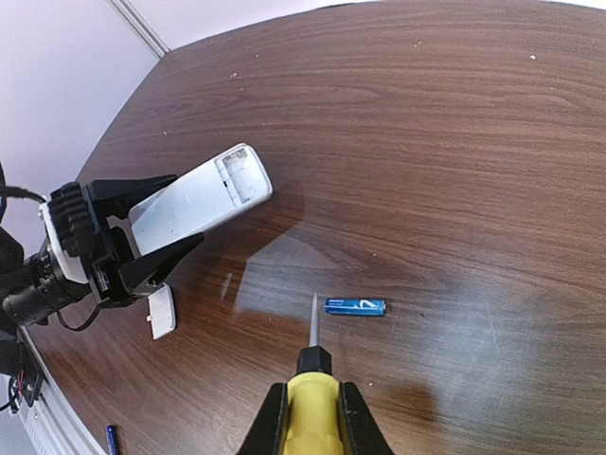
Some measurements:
the spot at x=499, y=431 depth value: 5.7 inches
point-to-point distance the spot at x=333, y=309–the spot at x=92, y=328: 12.4 inches
larger camera distance the spot at x=92, y=328 or the spot at x=465, y=296: The spot at x=92, y=328
the spot at x=333, y=309 camera depth: 8.7 inches
